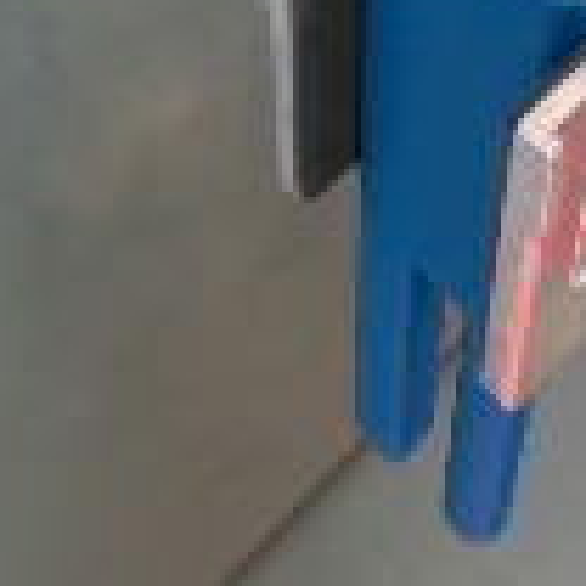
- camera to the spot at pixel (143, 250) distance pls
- I'd say 36.9 cm.
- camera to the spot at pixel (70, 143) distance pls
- I'd say 35.7 cm.
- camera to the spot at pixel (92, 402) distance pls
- I'd say 35.8 cm.
